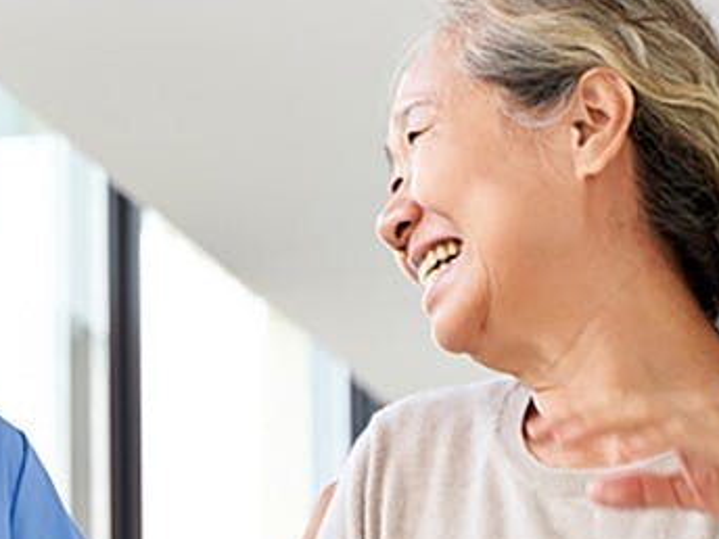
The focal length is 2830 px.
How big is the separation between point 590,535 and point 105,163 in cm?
223

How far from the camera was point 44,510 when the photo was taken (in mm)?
1937

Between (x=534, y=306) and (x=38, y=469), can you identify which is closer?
(x=534, y=306)

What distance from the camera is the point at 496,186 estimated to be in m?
1.64

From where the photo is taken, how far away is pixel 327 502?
1.79 metres

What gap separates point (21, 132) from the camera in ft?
12.2

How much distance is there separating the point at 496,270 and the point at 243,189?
223 centimetres

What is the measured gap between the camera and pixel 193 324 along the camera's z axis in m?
4.36

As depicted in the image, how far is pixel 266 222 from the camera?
402 centimetres

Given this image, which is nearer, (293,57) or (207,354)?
(293,57)

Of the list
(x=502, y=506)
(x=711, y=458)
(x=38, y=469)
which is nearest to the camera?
(x=711, y=458)

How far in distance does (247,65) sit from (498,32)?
1.71 m

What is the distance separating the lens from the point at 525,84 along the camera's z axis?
1.66 m

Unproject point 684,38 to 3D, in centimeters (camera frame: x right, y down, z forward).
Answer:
(19, -14, 167)

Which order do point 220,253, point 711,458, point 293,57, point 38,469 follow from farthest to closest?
point 220,253
point 293,57
point 38,469
point 711,458

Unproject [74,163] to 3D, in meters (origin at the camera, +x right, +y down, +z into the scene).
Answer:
(-0.40, -0.15, 3.97)

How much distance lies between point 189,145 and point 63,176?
0.35m

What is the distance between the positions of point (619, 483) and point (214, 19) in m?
1.89

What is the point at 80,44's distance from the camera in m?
3.27

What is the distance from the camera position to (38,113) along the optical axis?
11.5 feet

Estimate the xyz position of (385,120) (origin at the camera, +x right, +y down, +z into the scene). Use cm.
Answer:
(3, -19, 356)

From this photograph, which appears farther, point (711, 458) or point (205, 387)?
point (205, 387)

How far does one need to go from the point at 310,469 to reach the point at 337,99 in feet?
5.26
